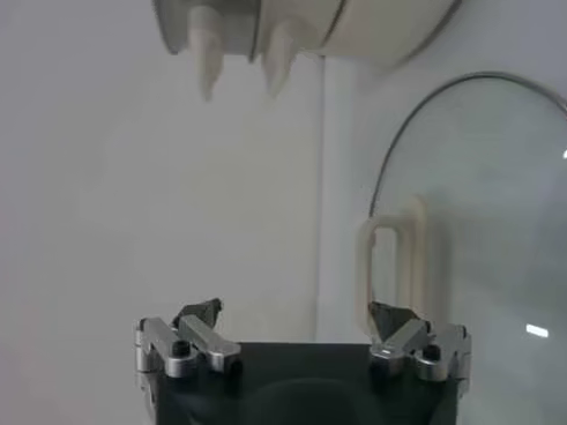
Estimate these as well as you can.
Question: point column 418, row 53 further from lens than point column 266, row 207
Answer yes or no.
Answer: No

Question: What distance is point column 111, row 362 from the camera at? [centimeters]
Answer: ~59.0 cm

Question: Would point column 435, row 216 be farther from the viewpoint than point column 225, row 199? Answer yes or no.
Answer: No

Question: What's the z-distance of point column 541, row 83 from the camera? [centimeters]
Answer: ~21.0 cm

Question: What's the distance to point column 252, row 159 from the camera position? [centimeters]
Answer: ~61.8 cm

